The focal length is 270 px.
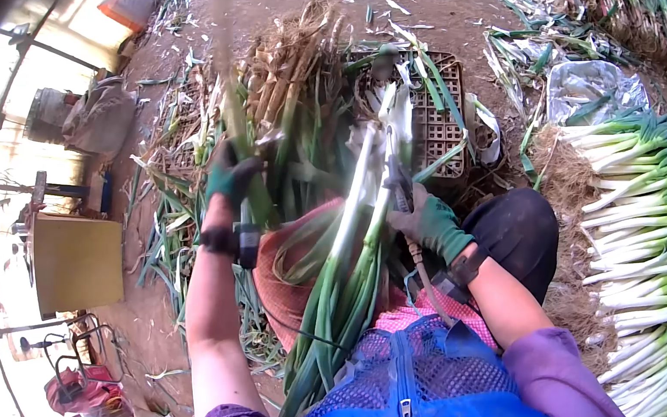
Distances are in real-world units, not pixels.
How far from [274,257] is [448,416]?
0.362 m

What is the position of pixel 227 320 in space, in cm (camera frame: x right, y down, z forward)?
(-15.3, 15.6, 33.3)

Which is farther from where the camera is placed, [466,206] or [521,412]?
[466,206]

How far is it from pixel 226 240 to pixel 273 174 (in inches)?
10.86

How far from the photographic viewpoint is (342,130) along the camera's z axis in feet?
2.089

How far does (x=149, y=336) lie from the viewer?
1.227 m

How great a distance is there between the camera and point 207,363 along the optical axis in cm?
24.9

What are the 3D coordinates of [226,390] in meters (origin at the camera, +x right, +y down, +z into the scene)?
(-0.117, 0.187, 0.215)

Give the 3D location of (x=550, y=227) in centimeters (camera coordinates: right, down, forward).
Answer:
(33.8, 2.1, 31.4)

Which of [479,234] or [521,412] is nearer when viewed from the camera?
[521,412]

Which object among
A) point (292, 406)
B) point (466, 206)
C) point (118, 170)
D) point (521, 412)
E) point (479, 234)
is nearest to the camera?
point (521, 412)

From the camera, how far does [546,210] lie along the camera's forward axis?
320 millimetres

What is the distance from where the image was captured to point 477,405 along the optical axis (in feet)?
0.560

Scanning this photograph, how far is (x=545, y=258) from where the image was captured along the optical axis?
0.314 meters

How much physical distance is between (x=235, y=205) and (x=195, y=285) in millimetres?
141

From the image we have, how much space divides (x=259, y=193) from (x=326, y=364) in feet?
1.016

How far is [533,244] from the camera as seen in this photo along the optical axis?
32.2 centimetres

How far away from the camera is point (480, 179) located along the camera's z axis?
30.37 inches

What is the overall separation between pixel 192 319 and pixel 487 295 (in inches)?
16.58

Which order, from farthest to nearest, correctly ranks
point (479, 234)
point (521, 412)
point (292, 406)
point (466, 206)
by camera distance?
point (466, 206)
point (479, 234)
point (292, 406)
point (521, 412)

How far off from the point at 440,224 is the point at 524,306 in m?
0.184

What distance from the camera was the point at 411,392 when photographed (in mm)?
205

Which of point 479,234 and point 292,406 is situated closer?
point 292,406
